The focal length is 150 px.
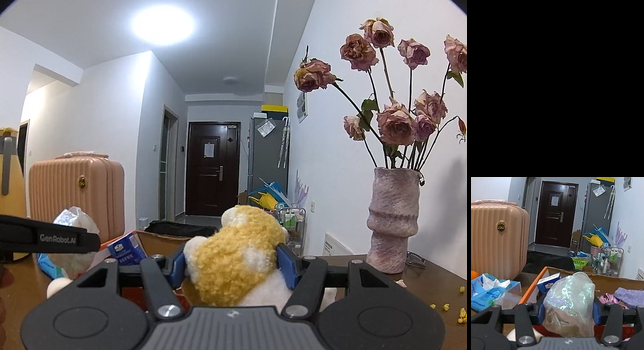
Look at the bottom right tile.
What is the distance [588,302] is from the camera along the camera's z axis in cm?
11.8

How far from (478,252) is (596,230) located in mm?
2342

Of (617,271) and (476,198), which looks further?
(476,198)

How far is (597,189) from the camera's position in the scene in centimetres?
257.4

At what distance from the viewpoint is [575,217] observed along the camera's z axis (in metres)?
4.42

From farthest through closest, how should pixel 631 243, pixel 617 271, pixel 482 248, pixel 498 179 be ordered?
1. pixel 498 179
2. pixel 617 271
3. pixel 631 243
4. pixel 482 248

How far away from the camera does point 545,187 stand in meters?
4.22

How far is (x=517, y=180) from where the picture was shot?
255.2cm

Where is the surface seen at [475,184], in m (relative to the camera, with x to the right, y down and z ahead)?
(-1.711, -1.566, 2.305)

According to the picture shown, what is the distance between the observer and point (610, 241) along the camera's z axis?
2.18m

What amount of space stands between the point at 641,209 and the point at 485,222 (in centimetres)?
162.3

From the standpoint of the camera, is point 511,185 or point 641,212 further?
point 511,185

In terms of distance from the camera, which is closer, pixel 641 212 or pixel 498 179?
pixel 641 212

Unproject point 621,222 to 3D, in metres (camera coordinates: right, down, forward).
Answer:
(1.005, -0.658, 2.089)

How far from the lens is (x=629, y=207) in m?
1.76

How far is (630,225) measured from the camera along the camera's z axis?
5.563 feet

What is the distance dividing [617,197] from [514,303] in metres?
2.68

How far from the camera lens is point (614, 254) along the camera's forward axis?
1.78 meters

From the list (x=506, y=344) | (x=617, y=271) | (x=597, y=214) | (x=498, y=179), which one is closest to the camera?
(x=506, y=344)

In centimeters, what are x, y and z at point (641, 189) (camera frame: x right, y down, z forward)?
(98.2, -89.1, 137.3)

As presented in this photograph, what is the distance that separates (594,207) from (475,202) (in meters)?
2.65

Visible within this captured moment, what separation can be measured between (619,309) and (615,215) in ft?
8.80

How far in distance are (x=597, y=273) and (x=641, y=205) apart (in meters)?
1.19
